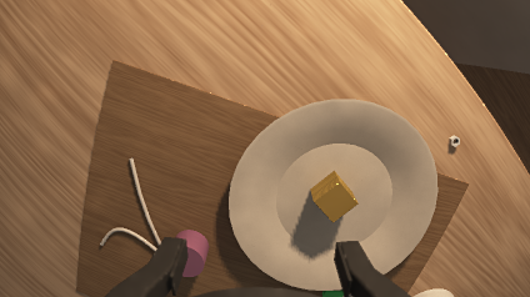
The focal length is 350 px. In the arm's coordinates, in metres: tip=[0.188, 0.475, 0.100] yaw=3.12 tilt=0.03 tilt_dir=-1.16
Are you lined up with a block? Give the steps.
Block: pixel (333, 196)
Going straight down, the gripper lands at: (265, 154)
Offset right in the picture ≈ 0.058 m
Offset up in the picture ≈ -0.030 m
Picture right, in the arm's axes = (cos(yaw), sin(yaw)) = (cos(3.12), sin(3.12)) = (-1.000, 0.022)
Picture up, in the arm's axes = (-sin(yaw), cos(yaw)) = (-0.022, -1.000)
Move = offset right × picture right + offset up × picture up = 0.058 × (-1.000, 0.022) + (-0.030) × (-0.022, -1.000) = (-0.057, 0.031) m
New position = tip + move = (0.188, 0.475) + (-0.057, 0.031) = (0.131, 0.506) m
Length of the move = √((-0.057)² + 0.031²) = 0.065 m
Lined up (within 0.02 m)? 0.065 ≥ 0.02, so no
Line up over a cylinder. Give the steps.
Cylinder: pixel (194, 252)
Going straight down, the gripper lands at: (265, 154)
Offset right in the picture ≈ -0.064 m
Offset up in the picture ≈ -0.091 m
Picture right, in the arm's axes = (cos(yaw), sin(yaw)) = (cos(3.12), sin(3.12)) = (-1.000, 0.022)
Picture up, in the arm's axes = (-sin(yaw), cos(yaw)) = (-0.022, -1.000)
Move = offset right × picture right + offset up × picture up = -0.064 × (-1.000, 0.022) + (-0.091) × (-0.022, -1.000) = (0.066, 0.090) m
New position = tip + move = (0.188, 0.475) + (0.066, 0.090) = (0.254, 0.565) m
Length of the move = √(0.066² + 0.090²) = 0.112 m
Already lined up (within 0.02 m)? 0.112 ≥ 0.02, so no
